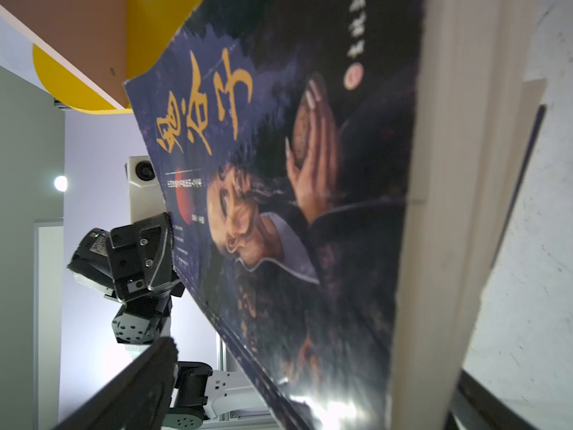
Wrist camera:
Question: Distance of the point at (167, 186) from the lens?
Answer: 7.5 in

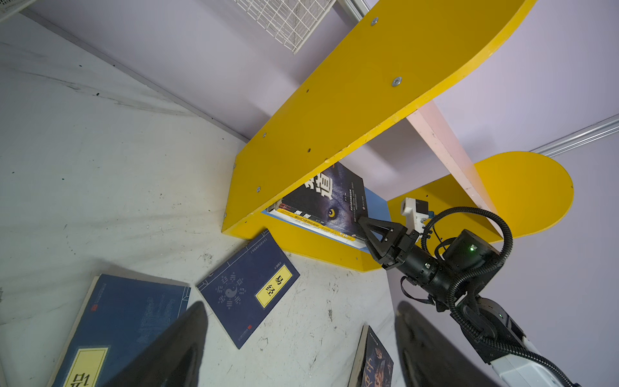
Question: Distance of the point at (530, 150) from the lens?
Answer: 27.1 in

